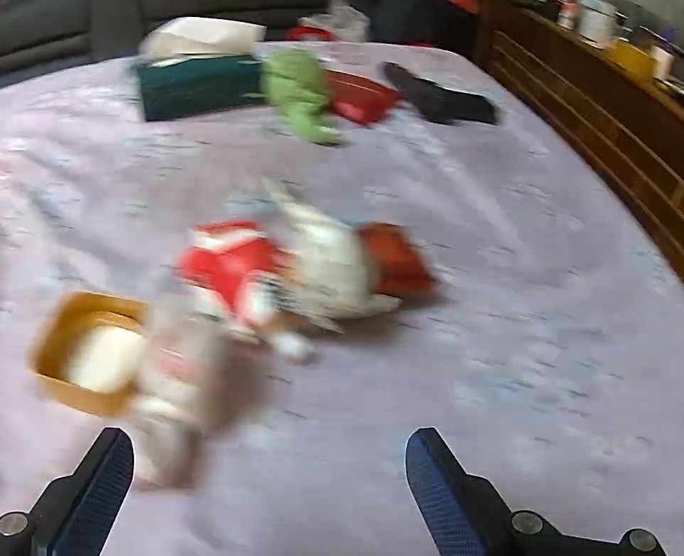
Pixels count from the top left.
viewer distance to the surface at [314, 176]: 377 millimeters.
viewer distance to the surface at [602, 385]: 265 millimeters.
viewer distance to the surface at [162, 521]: 173 millimeters.
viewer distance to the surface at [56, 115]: 431 millimeters.
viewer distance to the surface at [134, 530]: 166 millimeters.
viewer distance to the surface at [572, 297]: 318 millimeters.
